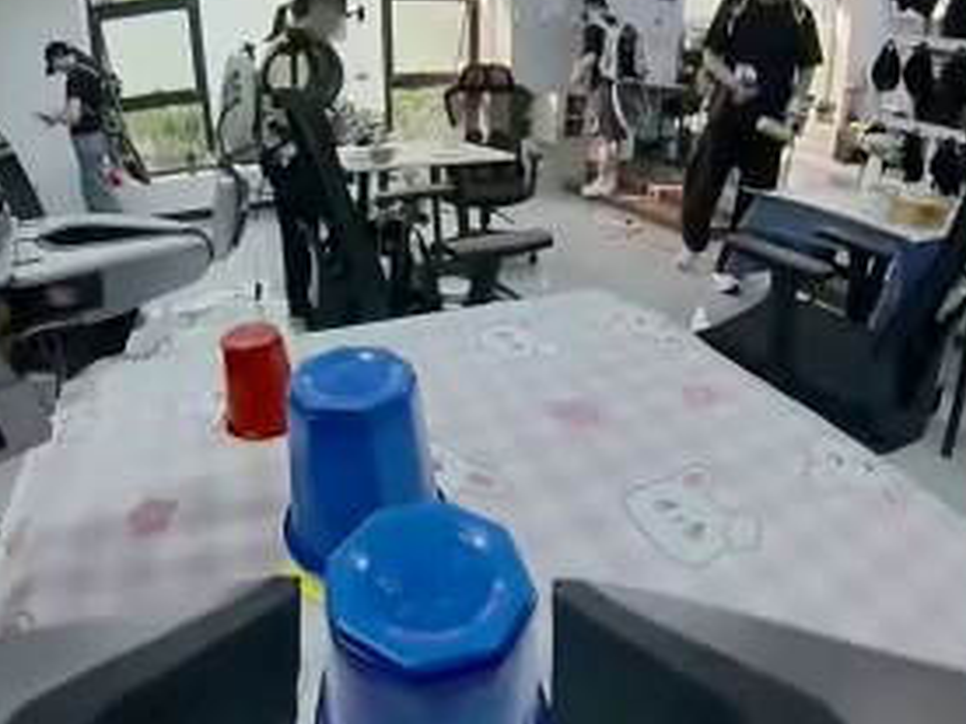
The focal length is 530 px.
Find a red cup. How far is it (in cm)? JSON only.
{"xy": [257, 372], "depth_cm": 39.2}
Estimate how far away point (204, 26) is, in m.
4.026
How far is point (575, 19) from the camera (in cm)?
425.5
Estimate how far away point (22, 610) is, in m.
0.253
